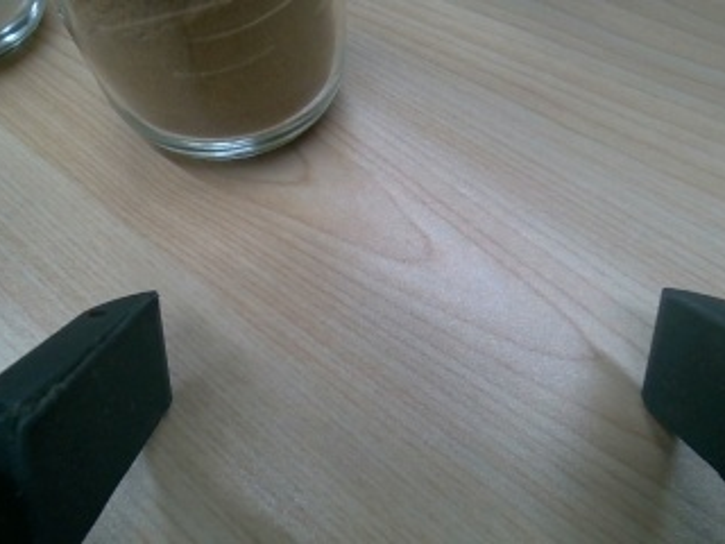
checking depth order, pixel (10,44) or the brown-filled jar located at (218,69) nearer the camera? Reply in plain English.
Checking pixel (10,44) against the brown-filled jar located at (218,69), the one with less depth is the brown-filled jar located at (218,69).
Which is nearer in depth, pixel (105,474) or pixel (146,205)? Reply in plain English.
In the comparison between pixel (105,474) and pixel (146,205), the closer to the camera is pixel (105,474).
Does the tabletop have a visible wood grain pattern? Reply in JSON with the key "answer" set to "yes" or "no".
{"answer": "yes"}
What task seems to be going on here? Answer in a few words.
Possibly reaching for a container
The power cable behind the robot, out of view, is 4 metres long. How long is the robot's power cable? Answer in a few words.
4 metres
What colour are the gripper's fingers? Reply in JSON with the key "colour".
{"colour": "black"}
